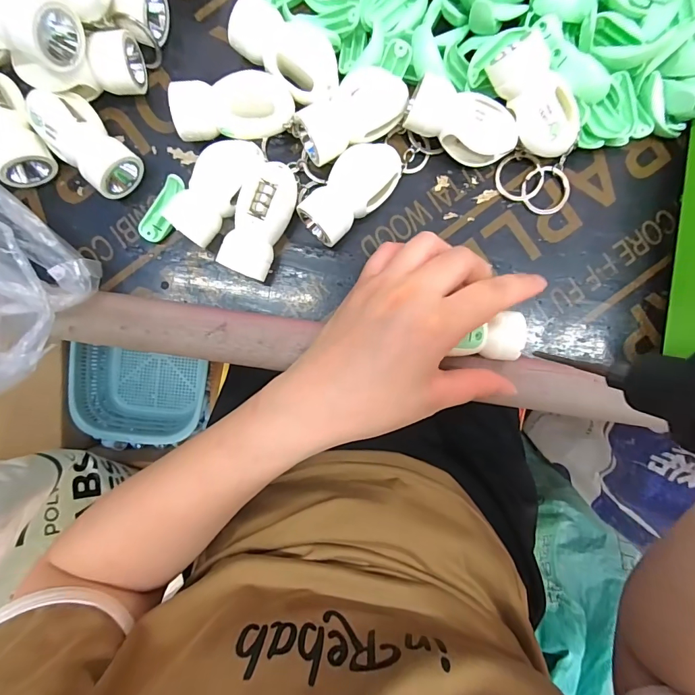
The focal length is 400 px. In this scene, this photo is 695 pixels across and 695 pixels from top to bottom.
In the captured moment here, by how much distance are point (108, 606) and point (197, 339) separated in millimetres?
171

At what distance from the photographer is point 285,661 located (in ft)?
0.703

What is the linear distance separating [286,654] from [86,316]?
8.82 inches

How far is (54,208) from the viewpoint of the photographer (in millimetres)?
249

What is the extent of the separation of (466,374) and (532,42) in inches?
7.00

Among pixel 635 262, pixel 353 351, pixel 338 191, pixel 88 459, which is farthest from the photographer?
pixel 88 459

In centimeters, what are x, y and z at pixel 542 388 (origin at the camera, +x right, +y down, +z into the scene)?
(11.9, 2.5, 24.4)

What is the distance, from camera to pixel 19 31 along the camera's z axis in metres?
0.192

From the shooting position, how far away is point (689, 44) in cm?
23.2

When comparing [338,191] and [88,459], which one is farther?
[88,459]

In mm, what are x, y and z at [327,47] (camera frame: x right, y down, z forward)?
(-11, -170, 227)

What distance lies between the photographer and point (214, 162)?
230mm

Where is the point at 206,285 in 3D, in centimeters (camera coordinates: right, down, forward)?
(-8.9, -3.9, 25.2)

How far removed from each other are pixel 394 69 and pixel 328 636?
33.7 cm

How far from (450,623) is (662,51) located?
37.0cm

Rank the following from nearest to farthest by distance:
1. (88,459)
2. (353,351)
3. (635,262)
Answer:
(353,351)
(635,262)
(88,459)

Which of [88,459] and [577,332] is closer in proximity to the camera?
[577,332]

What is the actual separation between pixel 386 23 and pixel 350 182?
96mm

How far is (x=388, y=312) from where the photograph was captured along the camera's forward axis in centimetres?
19.8

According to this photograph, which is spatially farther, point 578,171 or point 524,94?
point 578,171

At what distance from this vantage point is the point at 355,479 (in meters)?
0.319

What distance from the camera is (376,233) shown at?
25.4cm

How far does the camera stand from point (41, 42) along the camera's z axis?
194 millimetres
